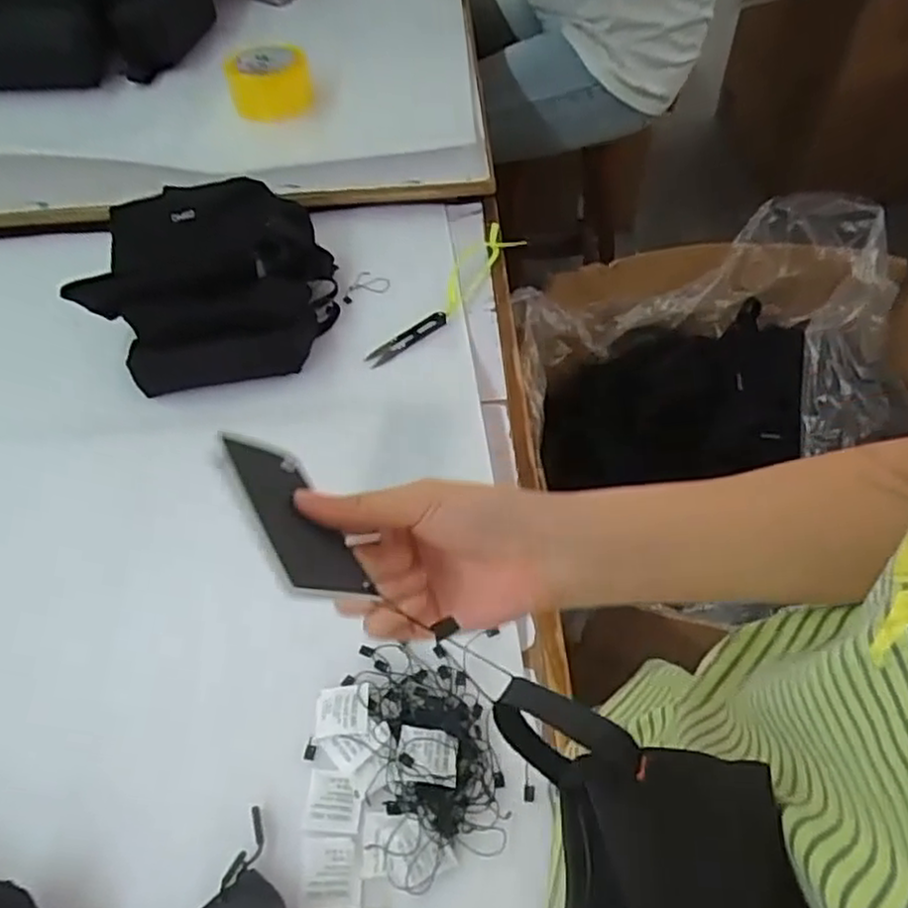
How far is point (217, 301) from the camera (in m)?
0.707
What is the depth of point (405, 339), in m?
0.765
